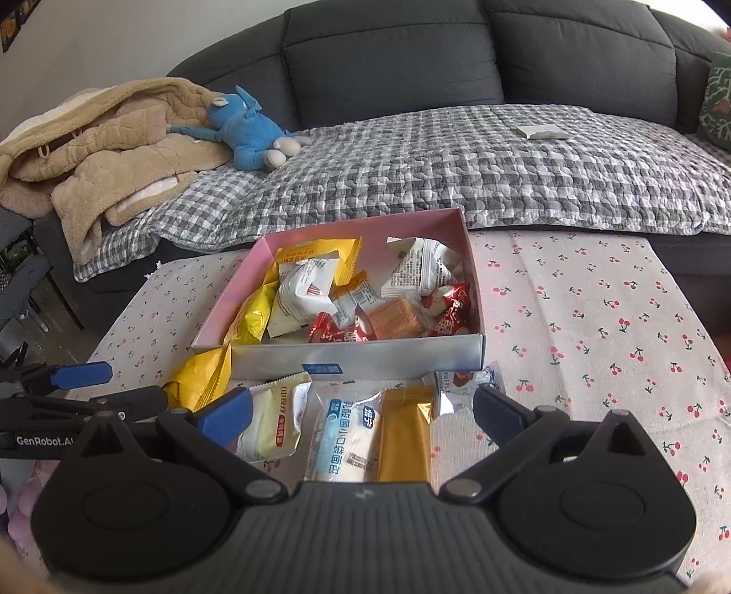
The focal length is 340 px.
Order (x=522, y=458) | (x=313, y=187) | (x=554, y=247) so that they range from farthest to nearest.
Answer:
1. (x=313, y=187)
2. (x=554, y=247)
3. (x=522, y=458)

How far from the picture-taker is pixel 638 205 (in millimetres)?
319

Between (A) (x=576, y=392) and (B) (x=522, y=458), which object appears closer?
(B) (x=522, y=458)

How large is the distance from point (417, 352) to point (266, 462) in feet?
0.460

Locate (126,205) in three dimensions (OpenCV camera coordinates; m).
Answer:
(-0.535, -0.239, 0.609)

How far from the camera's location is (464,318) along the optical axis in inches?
10.13

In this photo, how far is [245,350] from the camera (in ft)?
0.880

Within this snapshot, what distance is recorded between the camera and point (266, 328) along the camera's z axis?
0.334m

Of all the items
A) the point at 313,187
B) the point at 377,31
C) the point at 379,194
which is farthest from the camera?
the point at 377,31

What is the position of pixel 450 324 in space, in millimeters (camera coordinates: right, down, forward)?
(67, 11, 254)

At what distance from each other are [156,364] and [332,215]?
298 millimetres

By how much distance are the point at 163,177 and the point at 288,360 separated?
2.196ft

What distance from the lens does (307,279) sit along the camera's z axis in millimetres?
307

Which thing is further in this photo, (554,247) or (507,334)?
(554,247)

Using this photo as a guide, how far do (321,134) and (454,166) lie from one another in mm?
479

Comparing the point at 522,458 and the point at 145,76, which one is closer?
the point at 522,458

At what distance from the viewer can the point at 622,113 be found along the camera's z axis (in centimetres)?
57.9

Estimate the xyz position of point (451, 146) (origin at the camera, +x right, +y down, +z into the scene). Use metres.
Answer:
(0.131, -0.243, 0.453)

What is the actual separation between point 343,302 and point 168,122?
932mm

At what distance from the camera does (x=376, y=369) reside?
0.845 ft

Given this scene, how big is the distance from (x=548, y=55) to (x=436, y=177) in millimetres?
619

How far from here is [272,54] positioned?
0.772 m

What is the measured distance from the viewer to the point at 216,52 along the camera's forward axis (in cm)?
81.1
